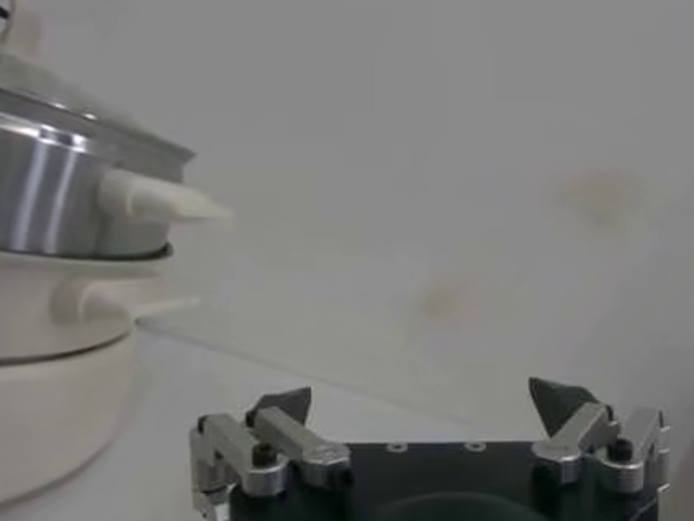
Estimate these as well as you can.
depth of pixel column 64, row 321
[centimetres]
29.8 cm.
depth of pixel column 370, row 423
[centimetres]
58.4 cm.
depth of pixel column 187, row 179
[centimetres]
69.0 cm.
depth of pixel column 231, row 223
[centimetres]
68.6 cm.
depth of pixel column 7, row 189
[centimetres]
26.7 cm.
